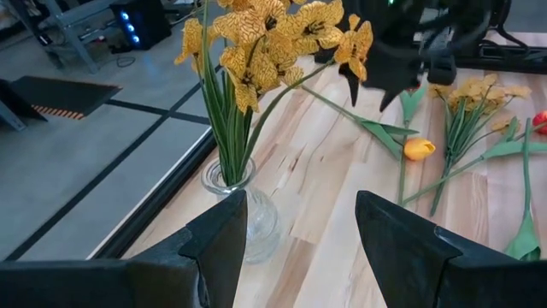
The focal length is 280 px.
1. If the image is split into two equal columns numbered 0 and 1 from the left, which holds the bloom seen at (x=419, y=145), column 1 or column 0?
column 1
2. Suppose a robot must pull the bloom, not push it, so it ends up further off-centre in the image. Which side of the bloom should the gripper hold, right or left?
right
